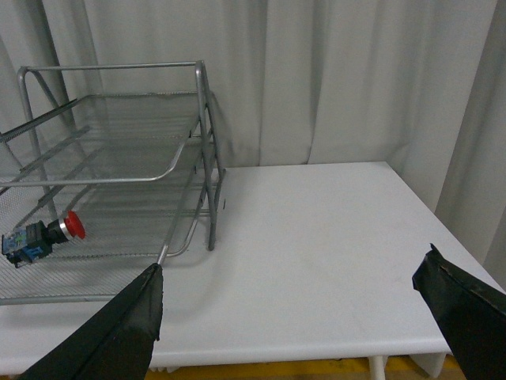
Query: If you covered the right half of this photo with your hand, would most of the button near (x=40, y=235) still be visible?
Result: yes
Query: Could a small rightward step, from the camera's view, help line the gripper up with the button near (x=40, y=235)?
Result: no
